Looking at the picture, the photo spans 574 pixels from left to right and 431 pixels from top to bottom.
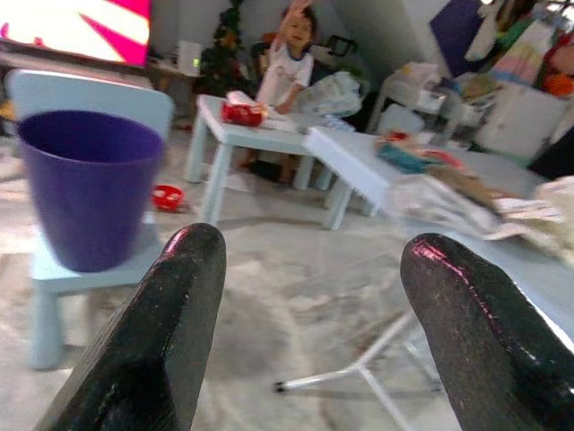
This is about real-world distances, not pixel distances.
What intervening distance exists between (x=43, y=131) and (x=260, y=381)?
33.03 inches

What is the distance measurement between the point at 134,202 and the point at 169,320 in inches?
32.35

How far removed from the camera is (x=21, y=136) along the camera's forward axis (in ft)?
2.546

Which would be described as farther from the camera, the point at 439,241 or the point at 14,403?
the point at 14,403

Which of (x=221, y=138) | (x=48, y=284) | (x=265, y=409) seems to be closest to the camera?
(x=48, y=284)

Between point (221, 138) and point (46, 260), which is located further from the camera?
point (221, 138)

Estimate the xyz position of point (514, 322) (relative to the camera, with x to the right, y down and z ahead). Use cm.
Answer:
(3.9, 1.9, 6.3)

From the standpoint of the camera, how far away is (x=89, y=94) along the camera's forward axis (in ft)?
3.016

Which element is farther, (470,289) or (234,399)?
(234,399)

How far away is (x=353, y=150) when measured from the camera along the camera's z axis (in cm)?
65.2

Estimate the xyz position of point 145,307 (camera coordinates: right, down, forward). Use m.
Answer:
(-0.025, 0.016, 0.063)

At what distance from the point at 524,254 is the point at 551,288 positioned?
0.066 meters

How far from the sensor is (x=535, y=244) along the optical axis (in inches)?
19.03

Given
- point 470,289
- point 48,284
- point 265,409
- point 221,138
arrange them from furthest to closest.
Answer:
point 221,138, point 265,409, point 48,284, point 470,289

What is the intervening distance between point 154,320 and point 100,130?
952 millimetres

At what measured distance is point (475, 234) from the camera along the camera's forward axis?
0.471 metres

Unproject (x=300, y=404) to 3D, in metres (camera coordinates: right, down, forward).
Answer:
(0.031, 0.532, 1.008)

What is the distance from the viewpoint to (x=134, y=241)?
2.874 feet

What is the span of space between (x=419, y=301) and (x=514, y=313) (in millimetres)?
30

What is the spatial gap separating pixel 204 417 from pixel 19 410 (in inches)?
16.10

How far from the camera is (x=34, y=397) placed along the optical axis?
2.793ft

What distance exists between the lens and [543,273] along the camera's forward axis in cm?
43.1

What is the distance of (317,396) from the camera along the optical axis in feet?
3.433
